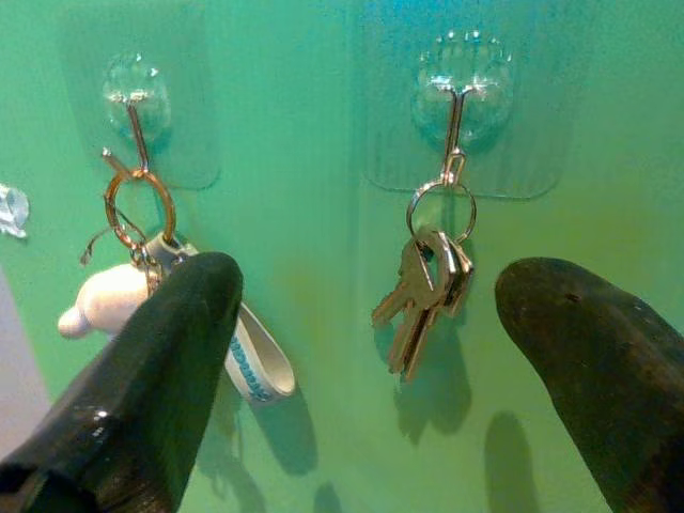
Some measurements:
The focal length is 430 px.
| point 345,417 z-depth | 17.5 cm. |
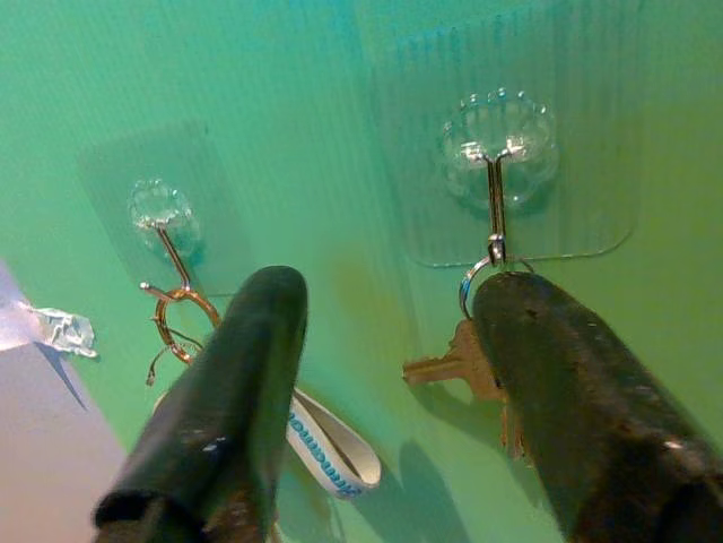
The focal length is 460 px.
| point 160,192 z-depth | 14.0 cm. |
